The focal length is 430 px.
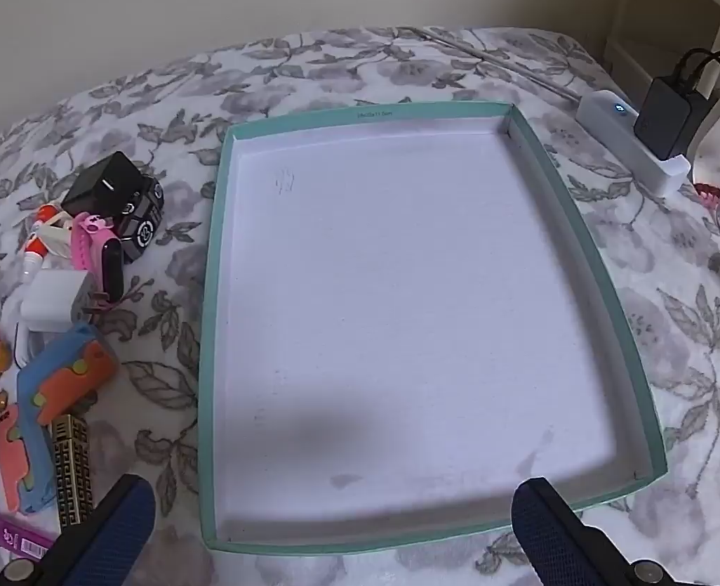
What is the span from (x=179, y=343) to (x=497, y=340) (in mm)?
189

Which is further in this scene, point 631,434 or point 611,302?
point 611,302

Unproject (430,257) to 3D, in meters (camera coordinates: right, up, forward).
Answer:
(0.044, 0.022, 0.267)

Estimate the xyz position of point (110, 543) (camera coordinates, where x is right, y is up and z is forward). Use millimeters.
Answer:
(-53, -52, 69)

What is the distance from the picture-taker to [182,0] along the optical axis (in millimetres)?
408

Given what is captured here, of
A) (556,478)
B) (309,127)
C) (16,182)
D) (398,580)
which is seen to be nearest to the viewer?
(398,580)

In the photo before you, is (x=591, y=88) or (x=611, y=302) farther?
(x=591, y=88)

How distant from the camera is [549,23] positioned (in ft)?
1.55

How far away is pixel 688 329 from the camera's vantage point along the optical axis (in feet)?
0.78

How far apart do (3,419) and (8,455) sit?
2.8 cm

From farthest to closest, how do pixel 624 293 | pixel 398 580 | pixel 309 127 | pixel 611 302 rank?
pixel 309 127 → pixel 624 293 → pixel 611 302 → pixel 398 580

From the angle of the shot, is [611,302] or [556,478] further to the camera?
[611,302]

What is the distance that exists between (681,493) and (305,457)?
22.3cm

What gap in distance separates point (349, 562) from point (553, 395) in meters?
0.14

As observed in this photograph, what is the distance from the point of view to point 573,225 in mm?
258

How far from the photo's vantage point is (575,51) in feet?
1.45

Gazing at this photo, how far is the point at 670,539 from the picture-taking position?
0.549 feet

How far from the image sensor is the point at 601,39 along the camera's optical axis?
487 millimetres

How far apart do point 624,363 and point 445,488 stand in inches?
4.94

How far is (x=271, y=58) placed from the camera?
1.405 feet

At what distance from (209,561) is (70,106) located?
56.0 centimetres

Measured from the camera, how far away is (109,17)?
1.308 feet

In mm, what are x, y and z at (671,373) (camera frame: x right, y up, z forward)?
(201, -43, 221)
